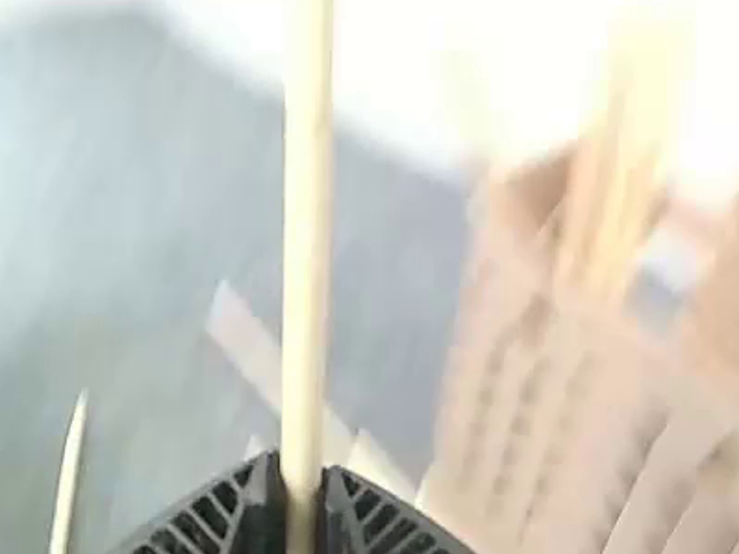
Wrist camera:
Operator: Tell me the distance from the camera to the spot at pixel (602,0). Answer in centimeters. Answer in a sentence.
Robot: The photo places the spot at pixel (602,0) at a depth of 44.8 centimeters.
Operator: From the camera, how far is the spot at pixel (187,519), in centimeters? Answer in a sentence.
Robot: Judging by eye, the spot at pixel (187,519) is 10.9 centimeters from the camera.
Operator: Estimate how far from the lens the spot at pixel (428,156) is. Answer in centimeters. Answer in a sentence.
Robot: The photo places the spot at pixel (428,156) at a depth of 56.7 centimeters.
